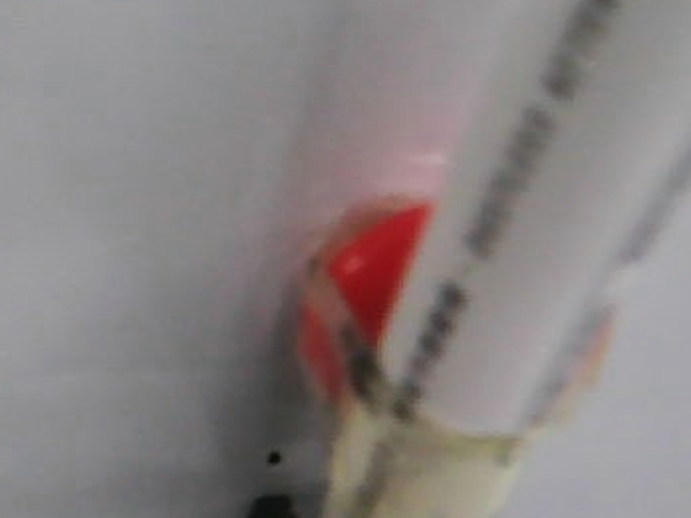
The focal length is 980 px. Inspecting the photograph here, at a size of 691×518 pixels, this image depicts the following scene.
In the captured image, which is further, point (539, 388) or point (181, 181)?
point (181, 181)

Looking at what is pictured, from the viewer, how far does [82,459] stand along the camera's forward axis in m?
0.12

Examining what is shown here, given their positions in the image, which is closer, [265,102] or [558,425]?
[265,102]

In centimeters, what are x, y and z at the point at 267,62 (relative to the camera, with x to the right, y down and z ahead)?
(-0.7, -1.7, 8.4)

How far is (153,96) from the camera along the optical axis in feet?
0.28

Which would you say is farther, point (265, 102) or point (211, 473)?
point (211, 473)

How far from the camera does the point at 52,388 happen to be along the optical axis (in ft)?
0.35

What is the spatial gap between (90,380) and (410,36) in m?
0.05

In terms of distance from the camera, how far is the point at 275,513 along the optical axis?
0.10m

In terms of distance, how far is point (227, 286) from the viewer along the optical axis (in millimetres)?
100

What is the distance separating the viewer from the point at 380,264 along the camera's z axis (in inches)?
3.36

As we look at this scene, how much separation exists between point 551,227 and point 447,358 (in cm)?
1.4

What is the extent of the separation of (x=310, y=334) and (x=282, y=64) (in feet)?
0.08

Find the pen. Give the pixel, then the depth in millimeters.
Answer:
(562, 239), 59 millimeters

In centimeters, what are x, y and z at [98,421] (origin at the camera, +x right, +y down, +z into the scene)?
(-2.8, 1.8, 11.1)

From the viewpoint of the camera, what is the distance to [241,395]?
111 millimetres

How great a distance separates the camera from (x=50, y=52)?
8.2cm
